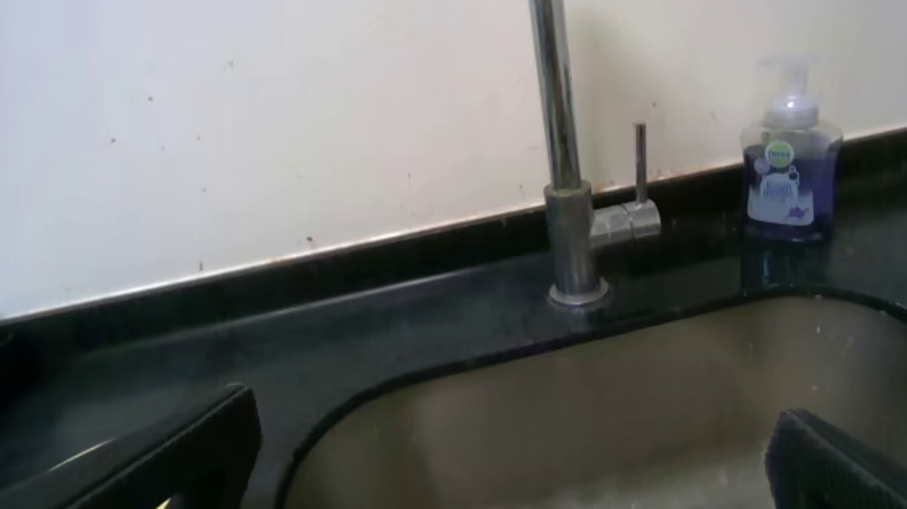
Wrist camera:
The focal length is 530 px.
[request] What advance is still needed to bring the fingertips level with the faucet? Tell me briefly.
[reply] Close to 0.309 metres.
[request] does the gripper need to shift right to line up with the faucet
[reply] Yes.
